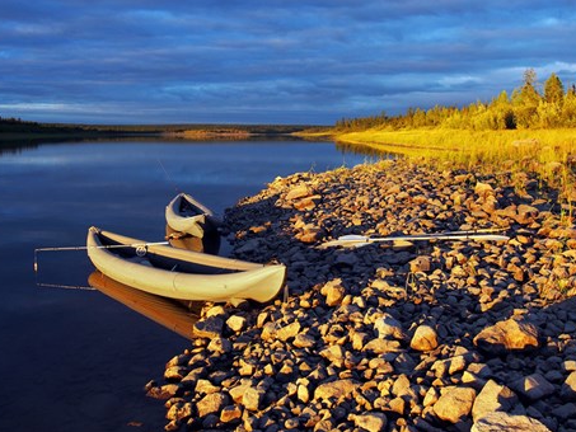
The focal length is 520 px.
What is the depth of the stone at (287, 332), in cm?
729.3
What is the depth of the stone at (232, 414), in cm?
583.2
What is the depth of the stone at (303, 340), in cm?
696.5
